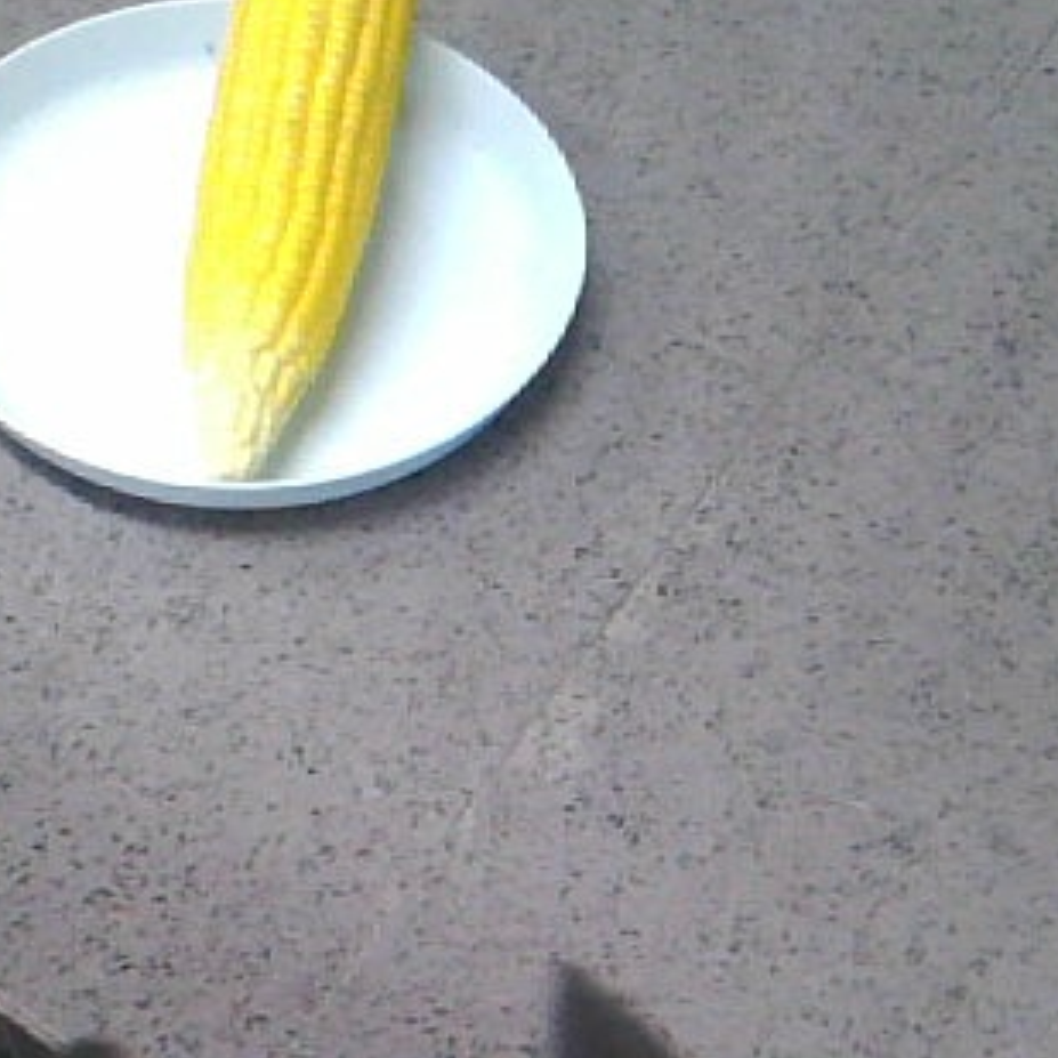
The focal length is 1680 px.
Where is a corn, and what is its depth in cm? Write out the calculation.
Pixel: (309, 90)
Endpoints: (203, 172), (374, 206)
Apparent size = √((374 − 203)² + (206 − 172)²) = 174 px
Physical size ≈ 4.4 cm
Distance from the camera = focal length × physical size ÷ apparent size = 1680 × 4.4 ÷ 174 = 42.5 cm
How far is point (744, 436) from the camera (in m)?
0.442
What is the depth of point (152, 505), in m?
0.424
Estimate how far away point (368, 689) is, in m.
0.397
